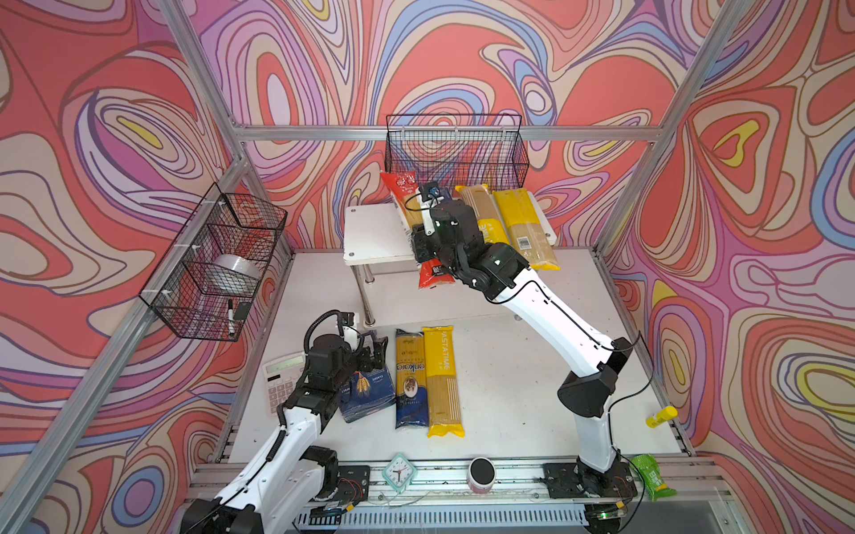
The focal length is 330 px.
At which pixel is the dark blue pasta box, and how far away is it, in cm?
(367, 391), 82.0 cm
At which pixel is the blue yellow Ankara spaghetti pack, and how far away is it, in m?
(413, 402), 0.846 m
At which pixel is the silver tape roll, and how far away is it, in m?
(249, 267), 0.747 m
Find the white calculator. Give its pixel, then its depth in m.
(281, 374), 0.891 m
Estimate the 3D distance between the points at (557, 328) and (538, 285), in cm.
7.1
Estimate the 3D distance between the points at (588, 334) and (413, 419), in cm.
50.7
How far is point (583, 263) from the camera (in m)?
1.23
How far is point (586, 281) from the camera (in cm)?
115.0
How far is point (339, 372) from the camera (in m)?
0.68
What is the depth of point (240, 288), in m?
0.75
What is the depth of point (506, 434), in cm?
82.3
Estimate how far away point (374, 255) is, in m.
0.74
